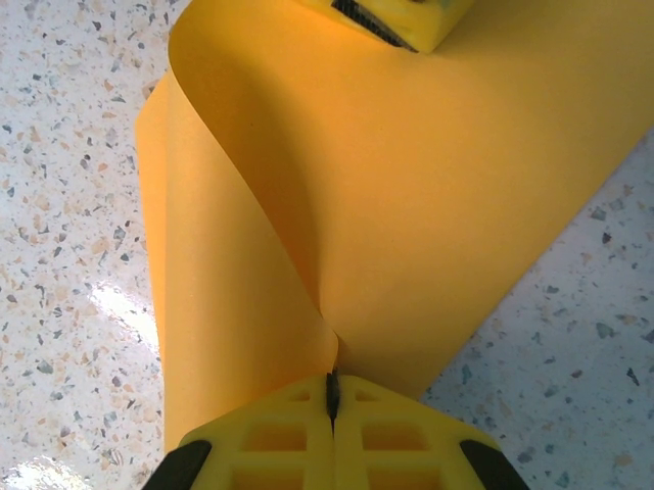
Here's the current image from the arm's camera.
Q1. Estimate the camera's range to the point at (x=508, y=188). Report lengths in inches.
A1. That's 3.5 inches.

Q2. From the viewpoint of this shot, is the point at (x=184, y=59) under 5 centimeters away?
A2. No.

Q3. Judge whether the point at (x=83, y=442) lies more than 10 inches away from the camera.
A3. No.

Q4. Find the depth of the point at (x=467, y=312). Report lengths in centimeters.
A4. 9.2 centimeters or so.

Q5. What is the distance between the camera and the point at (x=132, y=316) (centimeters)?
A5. About 10.3 centimeters.

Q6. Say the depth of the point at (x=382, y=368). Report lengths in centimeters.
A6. It's roughly 9.5 centimeters from the lens.

